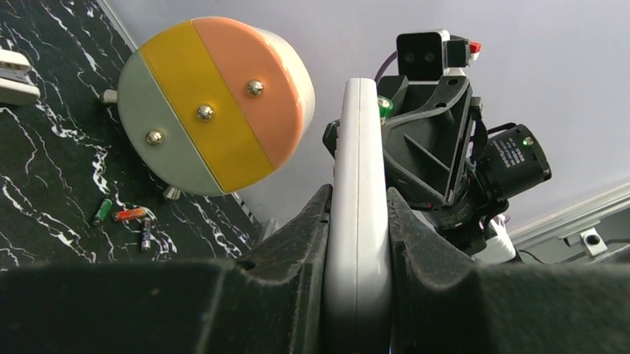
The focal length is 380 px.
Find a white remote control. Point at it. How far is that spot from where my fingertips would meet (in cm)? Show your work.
Where the fingertips would meet: pixel (359, 192), depth ≈ 14.9 cm
White remote control: pixel (19, 92), depth ≈ 38.0 cm
Ahead = object depth - fingertip depth = 38.0 - 14.9 = 23.1 cm
Right of the fingertips ≈ -34.8 cm
Down from the fingertips ≈ -7.3 cm
Total distance = √(ahead² + right² + down²) = √(23.1² + (-34.8)² + (-7.3)²) = 42.4 cm
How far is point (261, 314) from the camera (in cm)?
4.7
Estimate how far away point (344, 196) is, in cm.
11.0
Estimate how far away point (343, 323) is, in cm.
8.3
